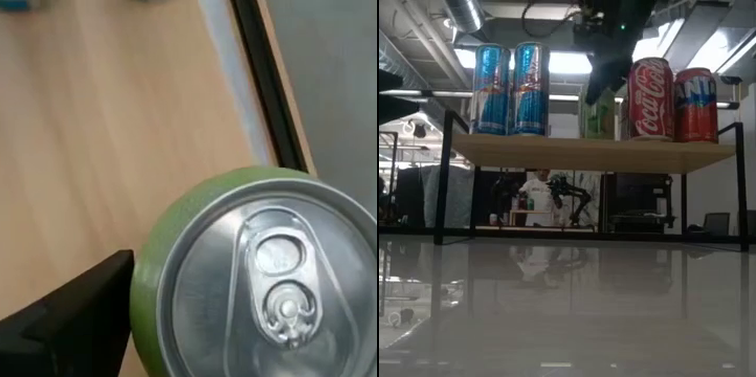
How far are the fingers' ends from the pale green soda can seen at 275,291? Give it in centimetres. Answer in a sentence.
From the end effector fingertips to the pale green soda can seen at 275,291 it is 3.1 centimeters.
